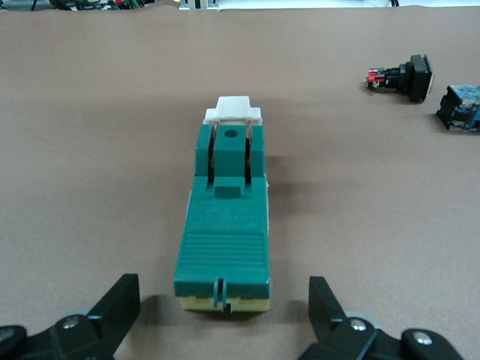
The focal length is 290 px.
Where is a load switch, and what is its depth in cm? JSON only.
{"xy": [226, 226], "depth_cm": 15.0}
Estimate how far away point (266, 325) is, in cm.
14.4
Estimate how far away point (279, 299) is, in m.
0.153
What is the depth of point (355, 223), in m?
0.191
